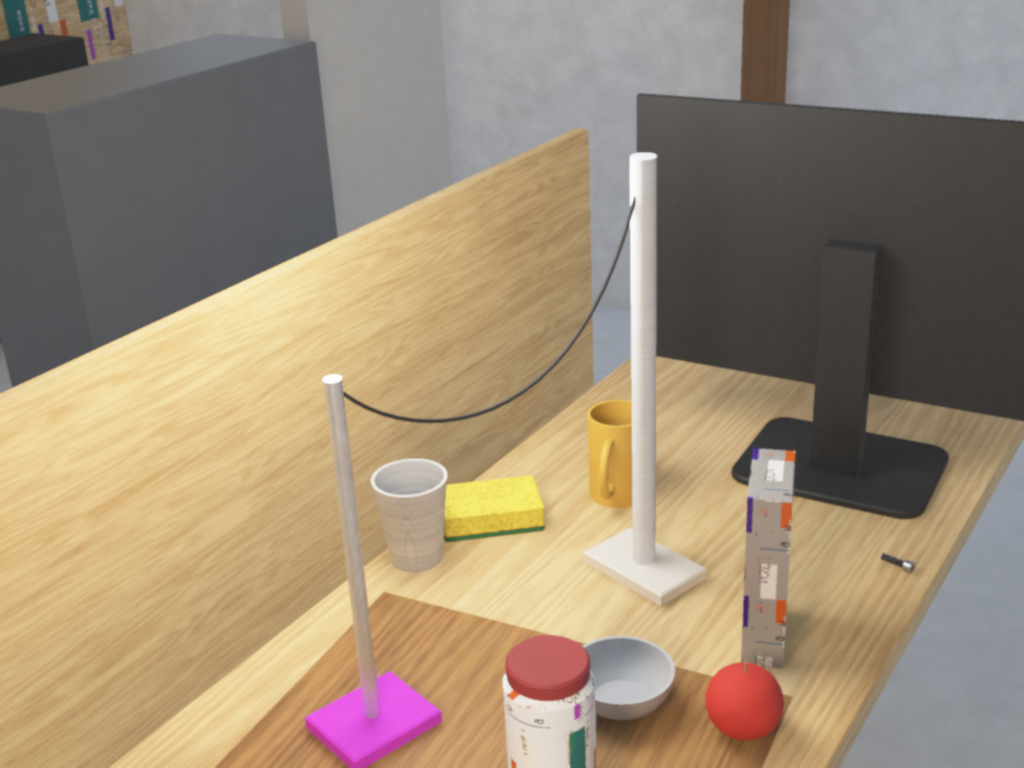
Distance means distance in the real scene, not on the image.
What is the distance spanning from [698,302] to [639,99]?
0.244m

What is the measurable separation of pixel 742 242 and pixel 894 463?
0.314 metres

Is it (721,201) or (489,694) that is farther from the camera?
(721,201)

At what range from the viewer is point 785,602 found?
1.104 meters

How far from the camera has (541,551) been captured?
133.0 centimetres

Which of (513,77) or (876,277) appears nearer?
(876,277)

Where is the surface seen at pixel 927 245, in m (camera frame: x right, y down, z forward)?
(0.432, -0.144, 1.298)

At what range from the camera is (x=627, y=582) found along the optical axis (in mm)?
1257

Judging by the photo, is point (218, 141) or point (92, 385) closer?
point (92, 385)

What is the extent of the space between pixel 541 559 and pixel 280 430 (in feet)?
1.087

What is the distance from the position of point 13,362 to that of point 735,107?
60.55 inches

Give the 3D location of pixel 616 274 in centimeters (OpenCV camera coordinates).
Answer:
(31.0, -32.5, 370.0)

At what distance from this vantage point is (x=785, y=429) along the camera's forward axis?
1.530 metres

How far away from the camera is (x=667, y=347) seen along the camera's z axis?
1503mm

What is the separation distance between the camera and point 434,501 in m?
1.270

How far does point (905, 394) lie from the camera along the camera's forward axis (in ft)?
4.516

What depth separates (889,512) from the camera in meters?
1.353
